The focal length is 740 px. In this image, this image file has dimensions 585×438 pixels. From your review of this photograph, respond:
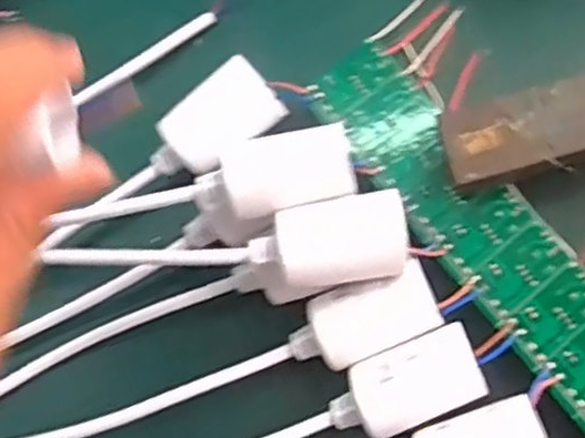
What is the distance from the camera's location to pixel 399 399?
0.262m

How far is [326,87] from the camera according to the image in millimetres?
304

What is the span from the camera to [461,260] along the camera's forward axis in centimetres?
27.8

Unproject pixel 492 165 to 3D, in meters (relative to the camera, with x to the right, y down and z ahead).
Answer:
(0.074, -0.019, 0.266)

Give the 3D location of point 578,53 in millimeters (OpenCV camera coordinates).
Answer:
(135, -78, 330)

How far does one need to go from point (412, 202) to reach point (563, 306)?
0.229 feet

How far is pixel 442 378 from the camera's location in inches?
10.38

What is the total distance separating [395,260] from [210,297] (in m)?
0.074

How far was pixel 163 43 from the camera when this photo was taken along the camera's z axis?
0.331 meters

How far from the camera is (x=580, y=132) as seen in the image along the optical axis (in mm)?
264

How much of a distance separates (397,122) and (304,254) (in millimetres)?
73

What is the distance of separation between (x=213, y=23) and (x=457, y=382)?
188mm

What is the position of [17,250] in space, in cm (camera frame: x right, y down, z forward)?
(-6.6, 0.7, 19.9)

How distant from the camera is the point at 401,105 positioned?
29.7cm

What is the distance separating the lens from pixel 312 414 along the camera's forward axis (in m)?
0.278

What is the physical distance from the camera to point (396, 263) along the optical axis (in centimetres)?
26.4
